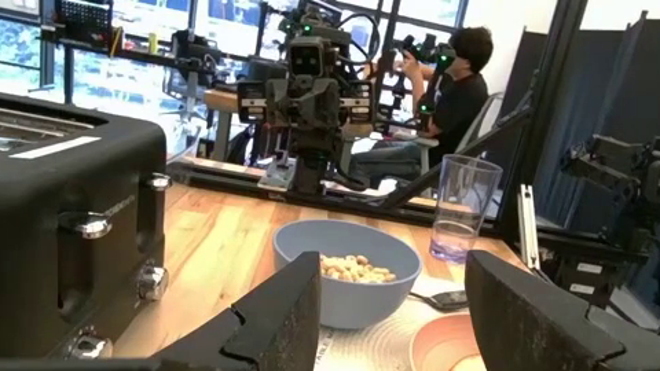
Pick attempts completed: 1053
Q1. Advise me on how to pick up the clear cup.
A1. Grip it gently around its sides and keep it upright so that it doesn't tip or crack.

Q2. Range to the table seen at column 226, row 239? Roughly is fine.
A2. About 0.58 m.

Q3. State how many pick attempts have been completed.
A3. 1053 pick attempts have been completed.

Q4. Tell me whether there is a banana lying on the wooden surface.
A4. No, there is no banana to be seen on the wooden surface.

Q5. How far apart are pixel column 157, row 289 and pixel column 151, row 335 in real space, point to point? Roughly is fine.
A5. Roughly 0.04 m in a straight line.

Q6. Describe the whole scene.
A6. A black toaster, a blue-grey bowl holding small tan pieces of food, a clear cup and a pinkish-orange dish sit on a light wooden tabletop. Dark gripper jaws reach in from the bottom, and robotic equipment stands behind the table. In the background, a person in a dark top sits near large windows.

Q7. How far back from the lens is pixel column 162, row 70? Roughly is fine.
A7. It's 3.89 m away.

